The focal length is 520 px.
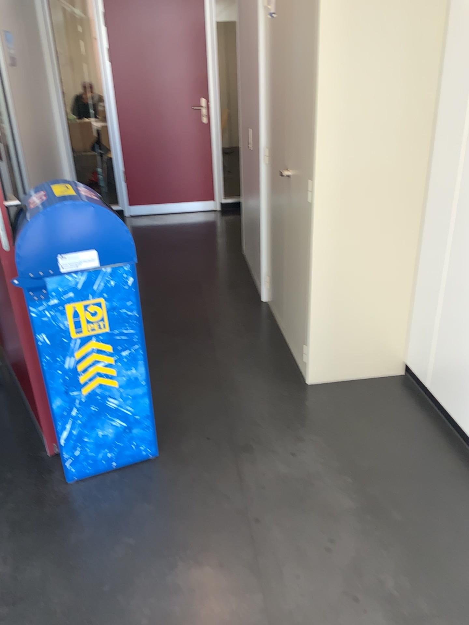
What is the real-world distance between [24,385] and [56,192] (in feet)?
3.05

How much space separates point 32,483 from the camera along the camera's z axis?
2.03 m

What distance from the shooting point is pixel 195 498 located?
1.94 m

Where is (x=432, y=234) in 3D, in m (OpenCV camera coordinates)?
(0.84, -0.32, 2.20)

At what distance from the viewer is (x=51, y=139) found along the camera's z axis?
4312 millimetres

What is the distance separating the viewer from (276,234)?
3004mm

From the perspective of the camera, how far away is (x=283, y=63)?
245 cm

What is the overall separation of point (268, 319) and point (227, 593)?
6.09ft

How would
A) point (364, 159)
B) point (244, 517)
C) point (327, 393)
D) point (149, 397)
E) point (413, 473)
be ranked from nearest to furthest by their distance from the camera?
point (244, 517) → point (413, 473) → point (364, 159) → point (149, 397) → point (327, 393)

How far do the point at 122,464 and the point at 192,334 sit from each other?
3.67 ft

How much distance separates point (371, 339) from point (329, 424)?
0.50 meters

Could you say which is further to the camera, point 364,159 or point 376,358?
point 376,358

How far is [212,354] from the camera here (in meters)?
2.88

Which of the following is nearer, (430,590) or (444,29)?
(430,590)

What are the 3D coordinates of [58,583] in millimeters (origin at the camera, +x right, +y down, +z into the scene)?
(-556, 859, 1633)

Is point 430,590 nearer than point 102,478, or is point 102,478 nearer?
point 430,590

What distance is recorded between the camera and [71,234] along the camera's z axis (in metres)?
1.66

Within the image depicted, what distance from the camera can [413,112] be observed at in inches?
82.4

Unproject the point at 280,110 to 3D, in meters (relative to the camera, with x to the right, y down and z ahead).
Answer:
(0.23, -1.01, 2.61)

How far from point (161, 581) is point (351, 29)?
6.68ft

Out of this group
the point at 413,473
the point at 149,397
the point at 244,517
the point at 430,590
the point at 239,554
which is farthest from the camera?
the point at 149,397

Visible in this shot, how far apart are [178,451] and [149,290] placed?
174cm

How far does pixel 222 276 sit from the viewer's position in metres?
3.92
